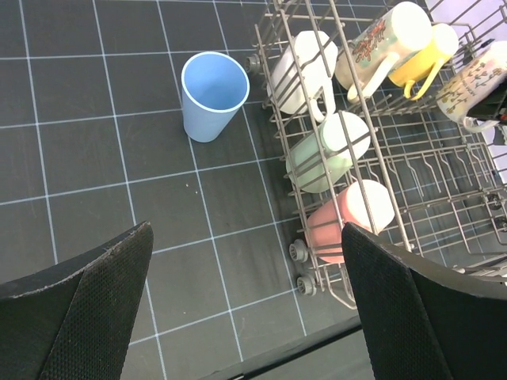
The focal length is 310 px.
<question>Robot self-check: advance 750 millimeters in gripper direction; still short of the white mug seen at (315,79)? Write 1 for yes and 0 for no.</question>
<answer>0</answer>
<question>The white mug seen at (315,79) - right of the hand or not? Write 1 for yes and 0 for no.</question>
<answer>1</answer>
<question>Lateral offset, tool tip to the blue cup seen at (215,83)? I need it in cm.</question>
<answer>From here, 5 centimeters left.</answer>
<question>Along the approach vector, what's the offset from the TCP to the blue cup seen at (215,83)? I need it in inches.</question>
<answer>I'd say 13 inches.</answer>
